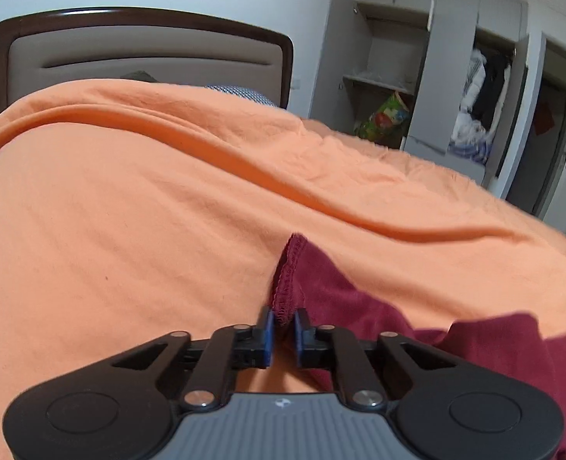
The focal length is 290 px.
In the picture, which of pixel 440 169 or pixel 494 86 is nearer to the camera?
pixel 440 169

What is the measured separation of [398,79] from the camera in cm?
276.8

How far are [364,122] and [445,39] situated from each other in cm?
141.2

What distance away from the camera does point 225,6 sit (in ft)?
4.499

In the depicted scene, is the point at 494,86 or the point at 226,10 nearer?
the point at 226,10

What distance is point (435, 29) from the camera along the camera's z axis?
1.923 meters

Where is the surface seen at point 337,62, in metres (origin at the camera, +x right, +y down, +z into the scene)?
(0.534, -1.666, 2.500)

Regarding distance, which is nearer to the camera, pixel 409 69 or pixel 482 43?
pixel 482 43

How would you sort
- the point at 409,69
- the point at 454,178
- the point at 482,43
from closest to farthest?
the point at 454,178, the point at 482,43, the point at 409,69

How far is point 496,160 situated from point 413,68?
1.369 meters

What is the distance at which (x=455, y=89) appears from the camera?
2065mm

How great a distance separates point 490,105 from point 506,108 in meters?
0.175

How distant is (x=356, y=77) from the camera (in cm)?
266.1

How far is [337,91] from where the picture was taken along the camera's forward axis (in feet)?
8.877

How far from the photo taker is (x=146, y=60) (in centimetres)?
102.1

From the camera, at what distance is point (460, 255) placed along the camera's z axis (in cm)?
35.4

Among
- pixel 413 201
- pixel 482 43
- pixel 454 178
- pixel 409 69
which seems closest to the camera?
pixel 413 201

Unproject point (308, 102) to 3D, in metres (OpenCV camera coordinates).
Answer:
(0.231, -1.165, 2.463)

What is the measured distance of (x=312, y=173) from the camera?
19.20 inches

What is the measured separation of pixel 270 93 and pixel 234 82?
329 mm

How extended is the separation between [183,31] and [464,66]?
7.588 ft

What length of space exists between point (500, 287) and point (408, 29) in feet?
10.954

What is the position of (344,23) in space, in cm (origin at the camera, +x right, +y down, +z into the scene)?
(59.1, -203.4, 227.7)
